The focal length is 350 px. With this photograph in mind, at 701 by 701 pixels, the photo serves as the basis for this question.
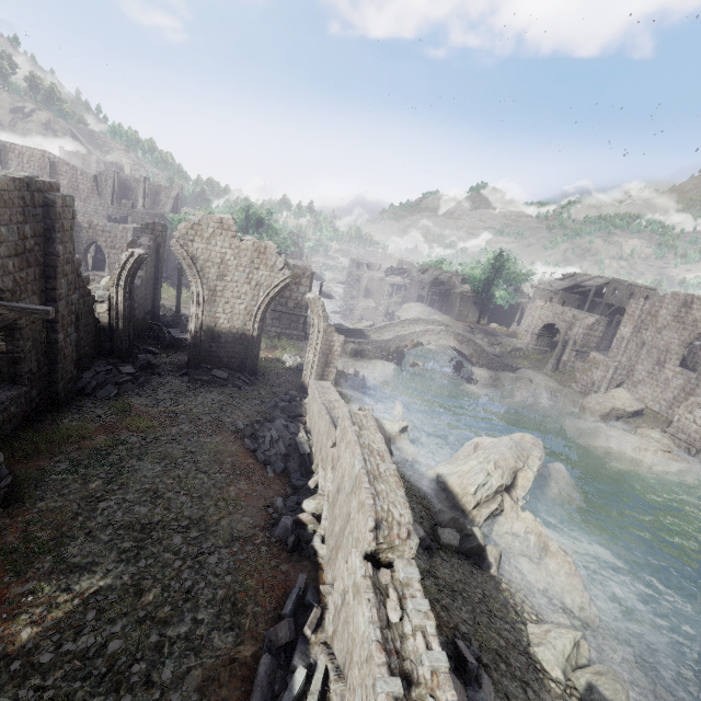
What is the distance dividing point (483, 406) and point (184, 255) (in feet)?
82.5

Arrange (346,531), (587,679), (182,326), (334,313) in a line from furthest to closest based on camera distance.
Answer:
(334,313) > (182,326) > (587,679) > (346,531)

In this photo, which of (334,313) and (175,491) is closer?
(175,491)

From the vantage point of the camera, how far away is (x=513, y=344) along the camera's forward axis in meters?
46.2

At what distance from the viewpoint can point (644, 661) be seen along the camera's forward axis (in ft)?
33.3

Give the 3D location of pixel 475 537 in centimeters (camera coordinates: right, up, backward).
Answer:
(395, -589, -1105)

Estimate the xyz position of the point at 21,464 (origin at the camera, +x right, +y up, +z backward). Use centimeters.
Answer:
(-863, -300, -919)

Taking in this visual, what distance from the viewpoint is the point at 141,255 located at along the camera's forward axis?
1545 centimetres

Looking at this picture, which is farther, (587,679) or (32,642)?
(587,679)

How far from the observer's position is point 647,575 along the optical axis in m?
14.4

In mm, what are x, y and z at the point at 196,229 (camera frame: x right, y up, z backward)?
(-6829, 5371, -15555)

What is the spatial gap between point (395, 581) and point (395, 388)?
80.8 feet

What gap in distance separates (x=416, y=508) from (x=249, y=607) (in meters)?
7.25

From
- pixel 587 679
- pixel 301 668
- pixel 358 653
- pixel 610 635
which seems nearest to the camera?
pixel 358 653

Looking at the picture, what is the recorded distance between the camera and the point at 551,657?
7.95 metres

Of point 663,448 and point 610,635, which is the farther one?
point 663,448

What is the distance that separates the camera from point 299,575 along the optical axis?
24.5 feet

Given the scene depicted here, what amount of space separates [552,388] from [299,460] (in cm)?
3064

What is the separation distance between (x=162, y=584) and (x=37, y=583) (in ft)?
6.73

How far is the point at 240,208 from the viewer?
53938mm

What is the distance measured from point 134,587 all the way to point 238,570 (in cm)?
188

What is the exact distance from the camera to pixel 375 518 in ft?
19.2

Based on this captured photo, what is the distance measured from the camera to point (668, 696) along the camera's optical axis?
9195 mm
